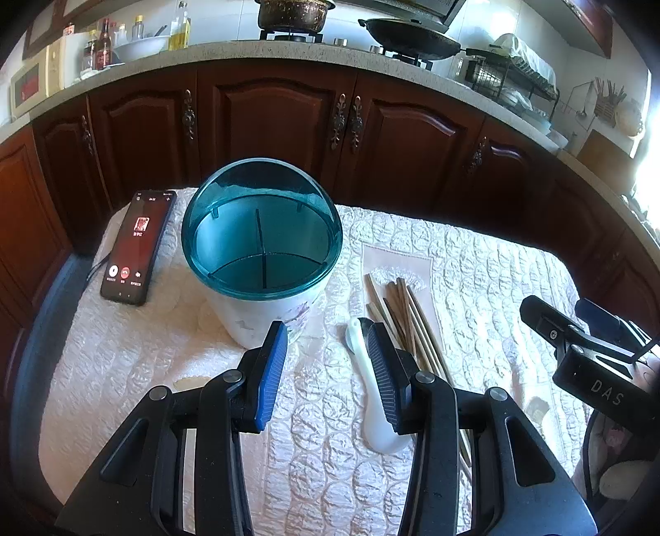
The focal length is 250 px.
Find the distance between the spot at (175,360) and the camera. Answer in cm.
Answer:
It's about 20.6 centimeters away.
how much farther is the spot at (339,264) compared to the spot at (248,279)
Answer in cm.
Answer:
12.9 centimeters, approximately.
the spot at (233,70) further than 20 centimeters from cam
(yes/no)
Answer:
Yes.
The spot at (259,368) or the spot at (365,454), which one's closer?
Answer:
I'd say the spot at (259,368).
